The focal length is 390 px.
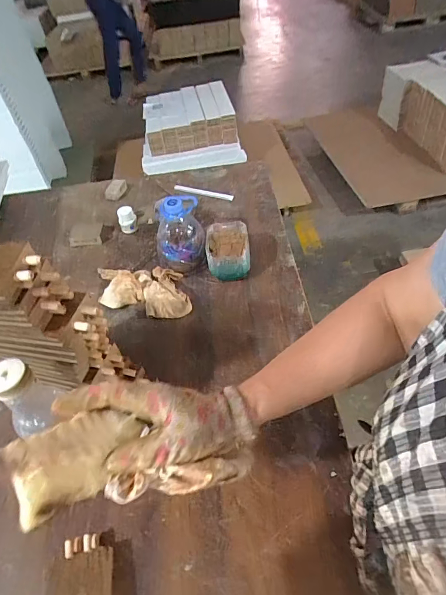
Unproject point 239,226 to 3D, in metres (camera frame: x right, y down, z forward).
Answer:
(0.031, -0.135, 0.732)

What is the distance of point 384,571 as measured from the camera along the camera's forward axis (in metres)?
0.332

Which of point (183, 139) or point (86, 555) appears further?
point (183, 139)

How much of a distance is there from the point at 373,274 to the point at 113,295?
4.651 ft

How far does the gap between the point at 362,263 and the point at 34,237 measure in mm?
1390

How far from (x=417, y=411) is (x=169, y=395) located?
7.28 inches

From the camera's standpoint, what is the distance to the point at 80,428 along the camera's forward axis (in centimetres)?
30.9

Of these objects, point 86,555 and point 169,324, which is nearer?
point 86,555

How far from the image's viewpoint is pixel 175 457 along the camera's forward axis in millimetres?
305

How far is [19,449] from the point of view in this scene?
0.278 metres

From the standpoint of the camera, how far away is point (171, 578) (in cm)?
42.4

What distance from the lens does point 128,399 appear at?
310 millimetres

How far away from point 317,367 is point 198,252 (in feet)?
1.315

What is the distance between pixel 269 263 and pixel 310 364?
382 millimetres

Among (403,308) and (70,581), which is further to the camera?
(70,581)

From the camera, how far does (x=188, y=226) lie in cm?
72.9

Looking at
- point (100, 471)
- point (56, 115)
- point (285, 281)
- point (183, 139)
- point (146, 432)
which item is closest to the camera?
point (100, 471)

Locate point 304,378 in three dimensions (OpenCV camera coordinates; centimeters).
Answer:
(7.7, 7.7, 36.9)

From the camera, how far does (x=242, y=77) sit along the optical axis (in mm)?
2532

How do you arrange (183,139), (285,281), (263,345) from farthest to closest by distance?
(183,139) > (285,281) > (263,345)

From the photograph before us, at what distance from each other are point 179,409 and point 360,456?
27.1 cm

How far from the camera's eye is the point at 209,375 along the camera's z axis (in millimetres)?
590

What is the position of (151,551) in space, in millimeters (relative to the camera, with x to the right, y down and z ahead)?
(-81, 290, 442)
